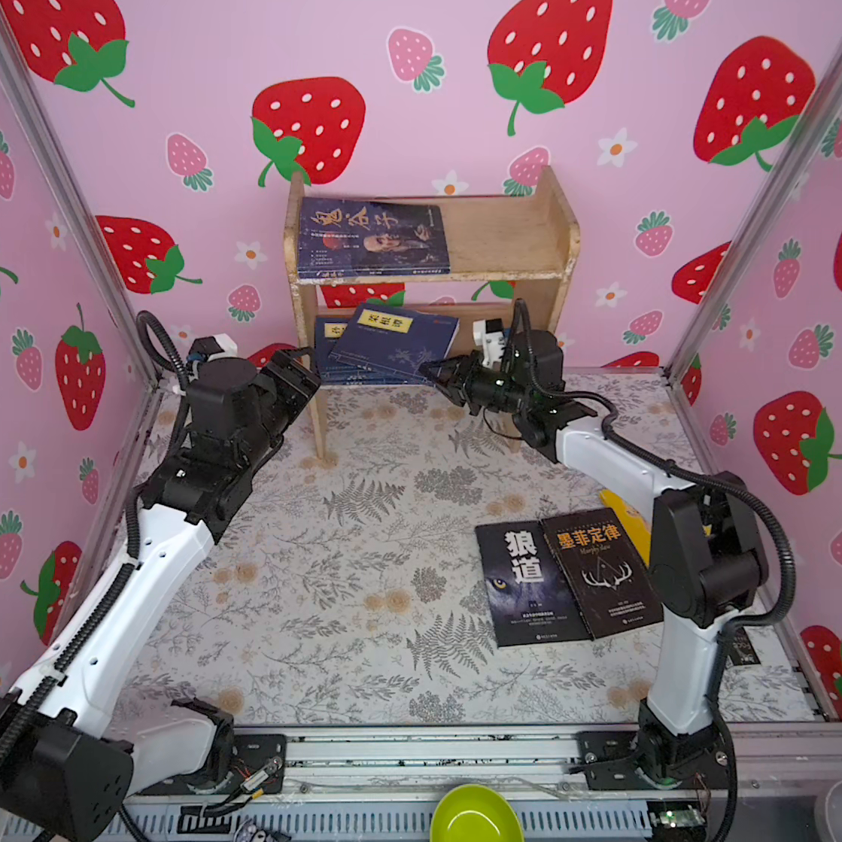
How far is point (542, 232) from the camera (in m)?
0.833
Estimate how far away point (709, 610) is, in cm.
53.0
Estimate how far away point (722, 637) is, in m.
0.571
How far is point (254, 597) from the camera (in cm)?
91.5
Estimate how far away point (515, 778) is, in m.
0.744
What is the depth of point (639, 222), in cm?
101.6
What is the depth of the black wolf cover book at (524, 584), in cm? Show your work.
Physical size: about 13.4 cm
Edges: (485, 592), (563, 576)
Size in pixels = sqrt((563 - 485)^2 + (592 - 576)^2) = 80 px
Focal length: about 550 px
Distance from the camera = focal length * physical size / size in pixels = 550 * 13.4 / 80 = 92.1 cm
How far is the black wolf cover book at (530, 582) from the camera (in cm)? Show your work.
Physical size: about 20.6 cm
Edges: (518, 521), (543, 644)
Size in pixels = sqrt((543 - 518)^2 + (644 - 521)^2) = 126 px
Distance from the camera = focal length * physical size / size in pixels = 550 * 20.6 / 126 = 89.9 cm
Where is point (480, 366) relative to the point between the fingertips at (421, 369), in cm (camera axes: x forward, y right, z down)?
-5.5, 8.6, 0.1
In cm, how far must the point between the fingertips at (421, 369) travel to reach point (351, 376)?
11.7
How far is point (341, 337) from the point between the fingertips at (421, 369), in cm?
15.7
